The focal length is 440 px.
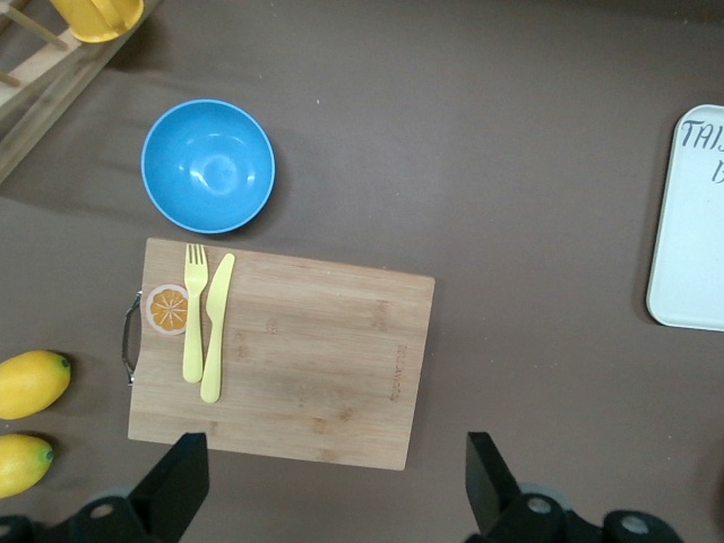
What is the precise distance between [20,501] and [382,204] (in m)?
0.56

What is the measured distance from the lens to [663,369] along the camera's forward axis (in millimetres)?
551

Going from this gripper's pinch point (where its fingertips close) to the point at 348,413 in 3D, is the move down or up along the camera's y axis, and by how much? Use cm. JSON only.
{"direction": "down", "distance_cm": 10.1}

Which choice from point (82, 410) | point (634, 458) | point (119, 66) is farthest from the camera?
point (634, 458)

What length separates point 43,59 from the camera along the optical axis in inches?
16.73

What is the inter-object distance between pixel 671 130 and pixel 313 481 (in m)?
0.61

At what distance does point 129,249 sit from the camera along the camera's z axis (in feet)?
1.65

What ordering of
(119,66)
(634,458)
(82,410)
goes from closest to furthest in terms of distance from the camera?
(119,66), (82,410), (634,458)

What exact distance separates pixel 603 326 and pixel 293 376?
1.262ft

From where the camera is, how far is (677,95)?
519 mm

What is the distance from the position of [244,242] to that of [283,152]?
0.11 metres

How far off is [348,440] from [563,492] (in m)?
0.29

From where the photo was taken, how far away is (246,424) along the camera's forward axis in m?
0.52

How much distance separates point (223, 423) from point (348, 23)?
0.48 meters

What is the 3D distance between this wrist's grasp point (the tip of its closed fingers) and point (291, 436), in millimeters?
386

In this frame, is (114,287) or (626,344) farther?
(626,344)

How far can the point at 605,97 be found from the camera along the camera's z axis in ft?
1.69

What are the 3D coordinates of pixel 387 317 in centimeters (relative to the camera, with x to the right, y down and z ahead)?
(2.5, 4.8, 51.1)

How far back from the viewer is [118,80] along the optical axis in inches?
19.12

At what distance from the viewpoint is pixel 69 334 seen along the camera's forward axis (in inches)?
20.03

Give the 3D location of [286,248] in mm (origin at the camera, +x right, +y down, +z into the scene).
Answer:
(-92, -33, 512)

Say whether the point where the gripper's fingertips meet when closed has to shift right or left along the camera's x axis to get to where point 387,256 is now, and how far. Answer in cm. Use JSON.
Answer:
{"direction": "right", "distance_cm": 3.6}

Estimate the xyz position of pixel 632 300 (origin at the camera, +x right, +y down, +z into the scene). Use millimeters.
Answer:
(332, 30, 540)

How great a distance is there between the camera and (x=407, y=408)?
523 millimetres

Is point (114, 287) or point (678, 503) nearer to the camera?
point (114, 287)

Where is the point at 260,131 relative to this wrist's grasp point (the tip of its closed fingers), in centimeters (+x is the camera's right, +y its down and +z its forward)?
(-9.7, -21.0, 28.3)
